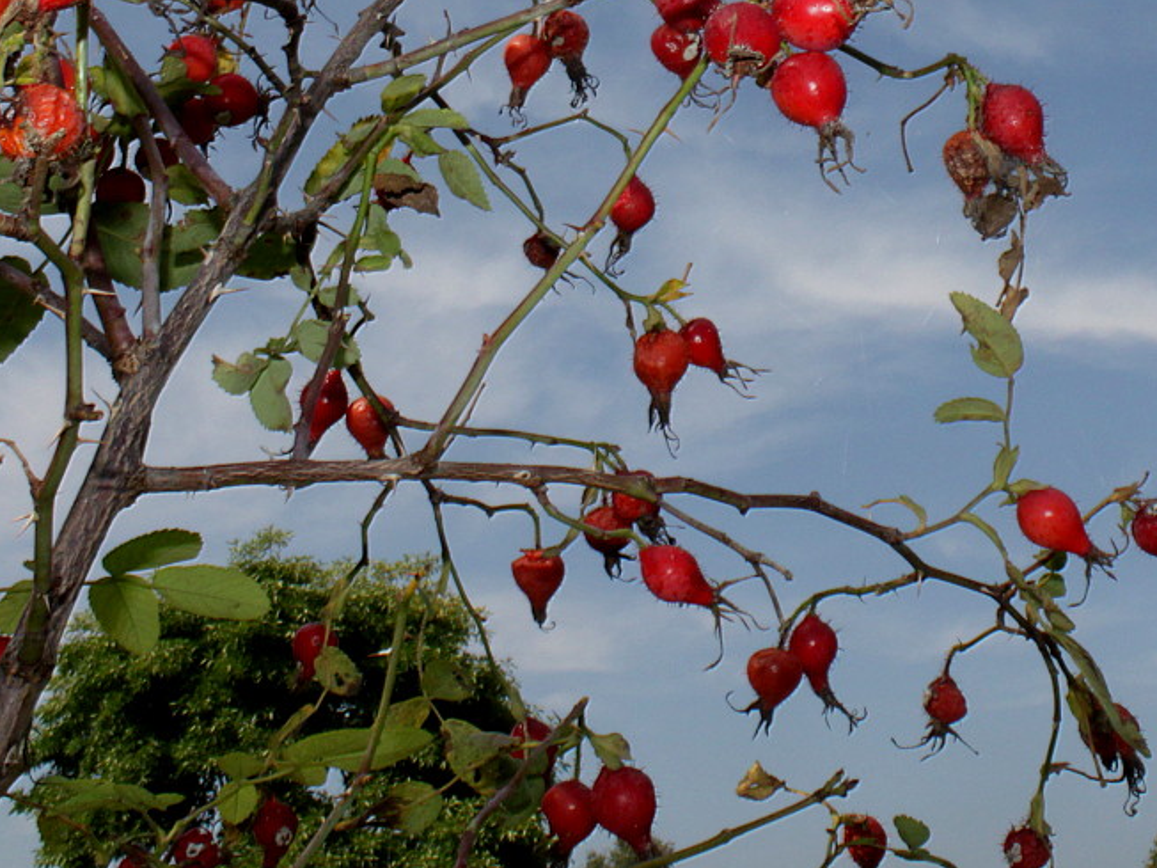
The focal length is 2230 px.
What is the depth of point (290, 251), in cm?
51.4
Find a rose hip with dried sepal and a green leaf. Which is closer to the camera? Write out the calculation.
Rose hip with dried sepal: at (818, 661), depth ≈ 52.5 cm
Green leaf: at (357, 746), depth ≈ 46.1 cm
Compare the depths: 46.1 < 52.5
Closer: green leaf
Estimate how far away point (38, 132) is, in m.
0.419
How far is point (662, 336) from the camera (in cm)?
51.9
